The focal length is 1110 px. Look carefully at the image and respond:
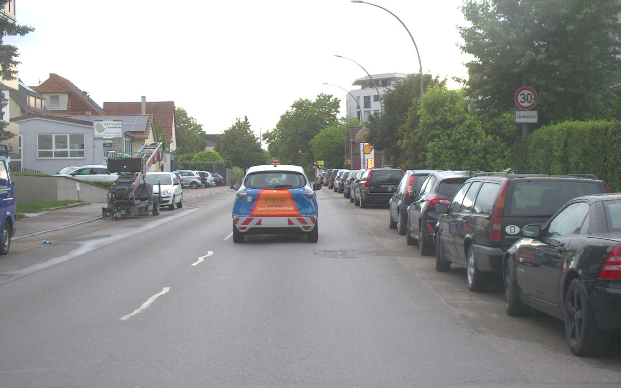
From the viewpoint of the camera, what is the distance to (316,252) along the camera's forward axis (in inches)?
739

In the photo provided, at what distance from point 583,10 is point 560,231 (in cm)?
1891

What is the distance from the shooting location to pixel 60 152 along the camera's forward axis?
7706cm

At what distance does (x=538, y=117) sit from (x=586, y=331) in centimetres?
2017

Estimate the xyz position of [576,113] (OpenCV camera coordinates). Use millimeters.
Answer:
(6754, -1909, 27910)

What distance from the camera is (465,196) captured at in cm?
1494

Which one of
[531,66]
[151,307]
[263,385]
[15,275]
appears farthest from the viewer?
[531,66]

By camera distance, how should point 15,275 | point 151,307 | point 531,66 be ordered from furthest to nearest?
point 531,66 > point 15,275 > point 151,307

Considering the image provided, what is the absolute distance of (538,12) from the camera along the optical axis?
29.6 metres

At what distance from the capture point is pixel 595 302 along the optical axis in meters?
8.54

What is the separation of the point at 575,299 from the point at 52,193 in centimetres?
3710

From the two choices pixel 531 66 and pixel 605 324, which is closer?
pixel 605 324

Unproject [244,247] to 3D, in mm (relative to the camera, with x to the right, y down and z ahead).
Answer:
(-1145, 1015, 19879)

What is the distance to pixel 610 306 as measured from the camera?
329 inches

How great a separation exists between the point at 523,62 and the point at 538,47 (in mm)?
924

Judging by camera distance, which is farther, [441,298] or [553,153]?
[553,153]

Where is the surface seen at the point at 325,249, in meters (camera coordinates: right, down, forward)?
(0.29, 1.02, 19.06)

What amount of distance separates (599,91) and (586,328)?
2021 cm

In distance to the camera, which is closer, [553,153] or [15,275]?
[15,275]

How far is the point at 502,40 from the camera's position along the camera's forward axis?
91.4 feet

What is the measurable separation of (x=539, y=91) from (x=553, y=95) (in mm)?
563

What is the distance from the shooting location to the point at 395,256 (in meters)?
17.6

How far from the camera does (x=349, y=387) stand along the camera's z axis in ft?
24.4
